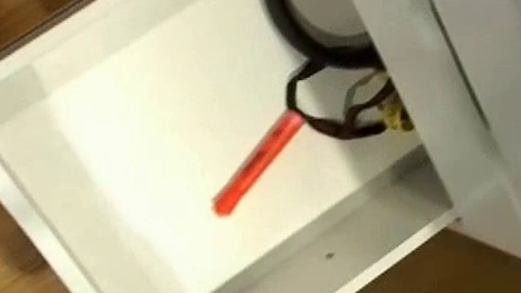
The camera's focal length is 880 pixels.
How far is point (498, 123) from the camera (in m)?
0.607
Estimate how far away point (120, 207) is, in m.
0.797
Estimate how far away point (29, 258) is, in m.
1.125
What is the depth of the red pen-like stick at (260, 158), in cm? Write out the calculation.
Physical span ≈ 12.2 cm
Opposite edges: (216, 213), (298, 114)
Span in the image = √((298 - 216)² + (213 - 114)²) = 129 px
Distance from the camera = focal length × physical span / span in the image = 880 × 12.2 / 129 = 83.2 cm
